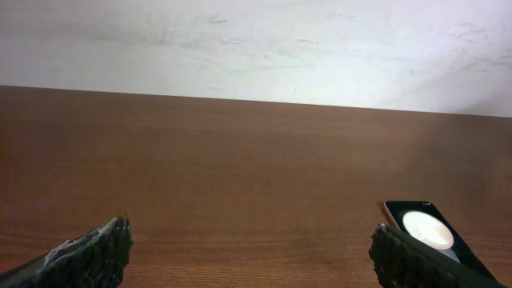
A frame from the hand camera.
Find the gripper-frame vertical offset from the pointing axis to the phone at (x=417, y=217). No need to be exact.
160 mm down

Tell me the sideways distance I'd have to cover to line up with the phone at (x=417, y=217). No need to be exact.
208 mm right

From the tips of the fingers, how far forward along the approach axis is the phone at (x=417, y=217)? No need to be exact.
189 mm

